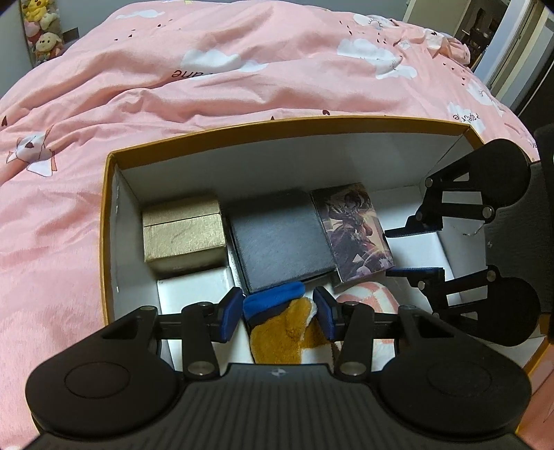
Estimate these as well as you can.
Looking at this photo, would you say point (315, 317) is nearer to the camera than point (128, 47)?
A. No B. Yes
B
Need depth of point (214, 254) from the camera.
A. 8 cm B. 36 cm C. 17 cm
C
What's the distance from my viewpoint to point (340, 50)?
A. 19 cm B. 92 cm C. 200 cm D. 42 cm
D
